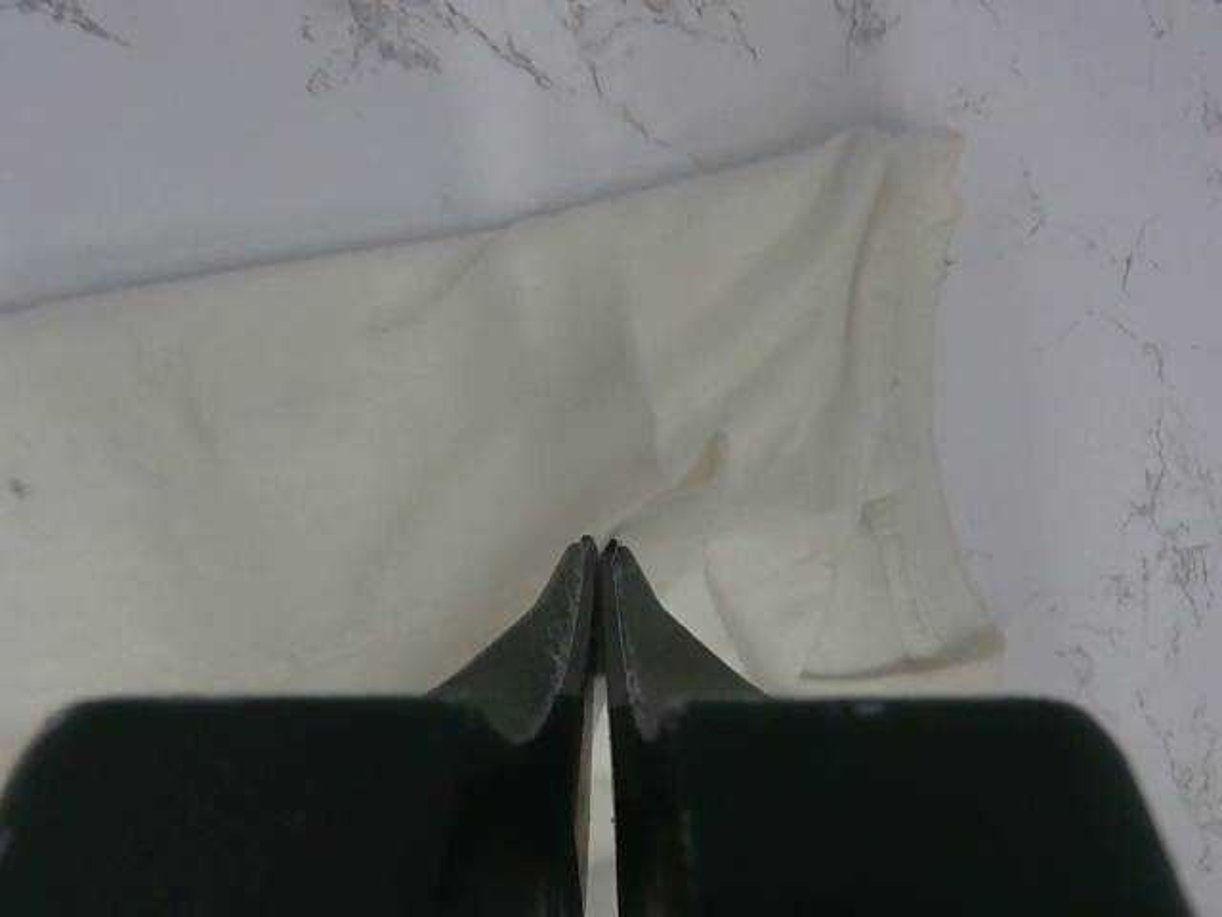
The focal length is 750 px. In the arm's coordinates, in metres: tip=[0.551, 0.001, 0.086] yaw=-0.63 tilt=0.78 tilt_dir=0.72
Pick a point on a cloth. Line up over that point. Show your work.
Cloth: pixel (308, 476)
Where the gripper would land: (551, 509)
Offset right in the picture: about -0.065 m
Offset up in the picture: about 0.012 m
Picture right, in the arm's axes = (cos(yaw), sin(yaw)) = (cos(-0.63), sin(-0.63)) = (0.808, -0.589)
Picture up, in the arm's axes = (-sin(yaw), cos(yaw)) = (0.589, 0.808)
Move = offset right * picture right + offset up * picture up = -0.065 * (0.808, -0.589) + 0.012 * (0.589, 0.808) = (-0.045, 0.048) m
New position = tip + move = (0.551, 0.001) + (-0.045, 0.048) = (0.506, 0.049) m
Distance to move = sqrt((-0.045)^2 + 0.048^2) = 0.066 m
Lined up to begin with (within 0.02 m)? 0.066 >= 0.02, so no
